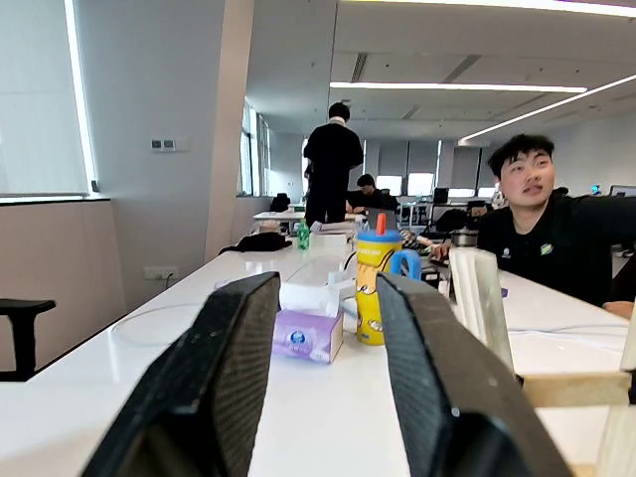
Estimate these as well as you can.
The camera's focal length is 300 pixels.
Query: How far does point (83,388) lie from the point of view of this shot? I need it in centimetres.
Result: 42.1 cm
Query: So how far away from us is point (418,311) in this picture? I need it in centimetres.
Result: 6.8 cm
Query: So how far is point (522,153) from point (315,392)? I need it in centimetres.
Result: 100.7 cm
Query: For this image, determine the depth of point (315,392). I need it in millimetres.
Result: 423 mm
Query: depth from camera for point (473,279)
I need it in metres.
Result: 0.216 m
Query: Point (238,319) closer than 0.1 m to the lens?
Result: yes
